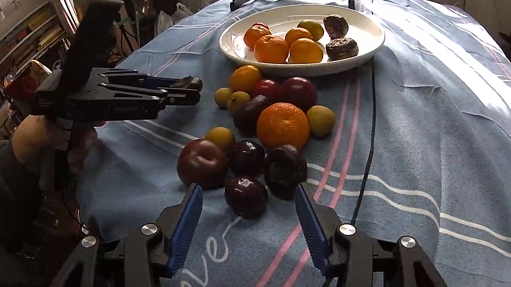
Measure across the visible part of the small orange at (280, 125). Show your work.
Physical span ≈ 4.3 cm
Opposite edges: (256, 125), (309, 125)
Span in the image = 309 − 256 = 53 px
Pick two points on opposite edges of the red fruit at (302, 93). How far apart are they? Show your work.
Physical span ≈ 3.5 cm
Opposite edges: (282, 84), (316, 100)
Span in the image = √((316 − 282)² + (100 − 84)²) = 38 px
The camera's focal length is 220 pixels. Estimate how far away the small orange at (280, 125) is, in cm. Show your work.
Depth = focal length × physical span / span in the image = 220 × 4.3 / 53 = 17.8 cm
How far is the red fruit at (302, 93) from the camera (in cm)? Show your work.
Depth = focal length × physical span / span in the image = 220 × 3.5 / 38 = 20.3 cm
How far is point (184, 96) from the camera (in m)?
0.218
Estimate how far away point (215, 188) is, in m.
0.162
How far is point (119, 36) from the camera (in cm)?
188.0
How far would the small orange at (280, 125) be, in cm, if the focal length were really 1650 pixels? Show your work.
Depth = focal length × physical span / span in the image = 1650 × 4.3 / 53 = 133.9 cm
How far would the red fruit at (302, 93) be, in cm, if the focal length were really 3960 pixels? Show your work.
Depth = focal length × physical span / span in the image = 3960 × 3.5 / 38 = 364.7 cm
